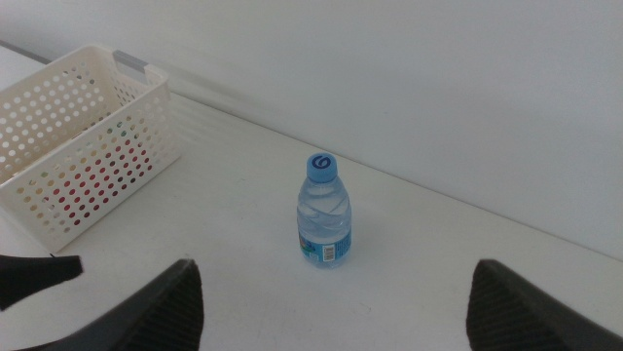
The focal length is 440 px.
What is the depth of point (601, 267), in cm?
54.6
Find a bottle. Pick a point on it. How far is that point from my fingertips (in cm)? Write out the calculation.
Where the fingertips would meet: pixel (332, 296), depth ≈ 11.9 cm
Bottle: pixel (323, 209), depth ≈ 47.7 cm
Ahead = object depth − fingertip depth = 47.7 − 11.9 = 35.8 cm
Right of the fingertips ≈ 1.3 cm
Down from the fingertips ≈ 0.2 cm
Straight-line distance = √(ahead² + right² + down²) = √(35.8² + 1.3² + 0.2²) = 35.8 cm
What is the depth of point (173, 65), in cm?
77.7
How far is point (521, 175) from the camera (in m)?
0.547
